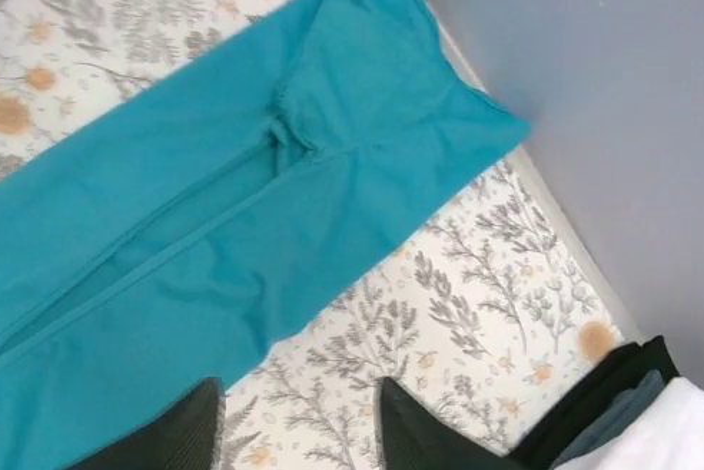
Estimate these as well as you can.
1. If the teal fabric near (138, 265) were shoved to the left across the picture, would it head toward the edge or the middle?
the edge
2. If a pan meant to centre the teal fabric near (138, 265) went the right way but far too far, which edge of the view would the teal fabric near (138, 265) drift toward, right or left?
right
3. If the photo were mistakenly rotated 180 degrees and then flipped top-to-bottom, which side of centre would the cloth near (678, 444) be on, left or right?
left
